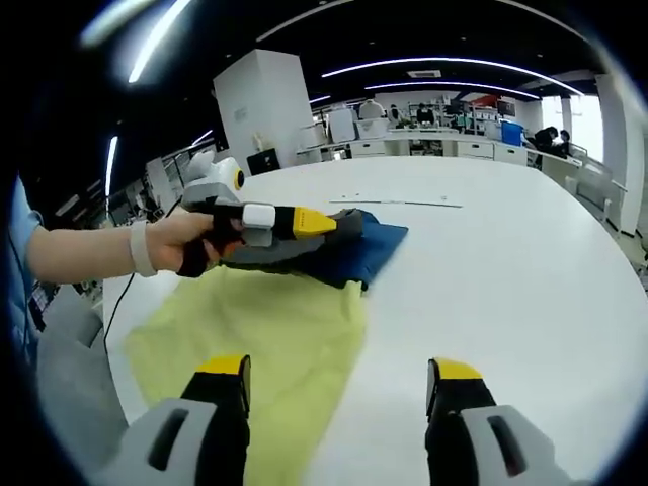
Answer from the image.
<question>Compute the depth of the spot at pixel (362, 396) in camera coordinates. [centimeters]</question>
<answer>The camera is 13.4 cm from the spot at pixel (362, 396).</answer>
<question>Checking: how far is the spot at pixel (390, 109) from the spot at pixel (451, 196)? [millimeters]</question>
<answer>They're about 5915 mm apart.</answer>
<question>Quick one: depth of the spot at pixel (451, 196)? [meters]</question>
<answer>The spot at pixel (451, 196) sits about 0.399 m away.</answer>
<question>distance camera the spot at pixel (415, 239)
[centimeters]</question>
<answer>29.1 cm or so.</answer>
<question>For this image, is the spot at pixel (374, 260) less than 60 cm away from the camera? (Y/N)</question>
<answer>Y</answer>
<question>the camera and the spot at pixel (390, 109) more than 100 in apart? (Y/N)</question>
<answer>Y</answer>
